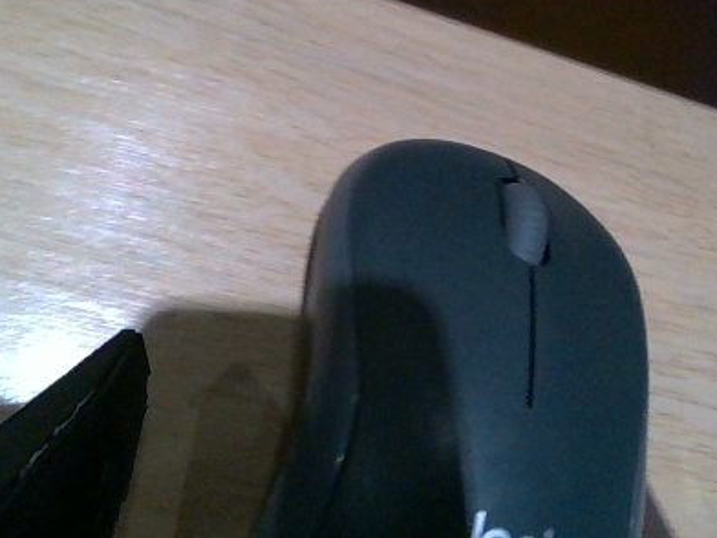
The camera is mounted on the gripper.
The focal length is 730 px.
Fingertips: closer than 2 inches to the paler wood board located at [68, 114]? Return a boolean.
false
